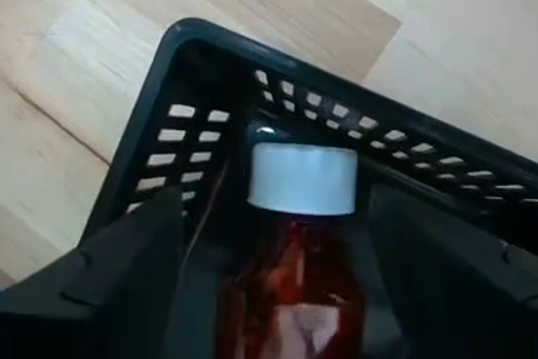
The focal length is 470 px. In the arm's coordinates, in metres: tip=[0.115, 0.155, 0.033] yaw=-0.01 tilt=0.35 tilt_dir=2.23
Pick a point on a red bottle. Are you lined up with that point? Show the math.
Red bottle: at (291, 265)
Where the gripper would land: (295, 199)
Gap right in the image: about 0.000 m
Gap up in the image: about -0.016 m
Image right, in the arm's axes = (cos(yaw), sin(yaw)) = (cos(-0.01), sin(-0.01)) = (1.000, -0.010)
Image up, in the arm's axes = (-sin(yaw), cos(yaw)) = (0.010, 1.000)
Move = gap right * image right + gap up * image up = 0.000 * (1.000, -0.010) + (-0.016) * (0.010, 1.000) = (0.000, -0.016) m
Goal = tip + move = (0.115, 0.155) + (0.000, -0.016) = (0.115, 0.139) m
Length of the move = sqrt(0.000^2 + (-0.016)^2) = 0.016 m
Lined up (within 0.02 m)? 0.016 < 0.02, so yes
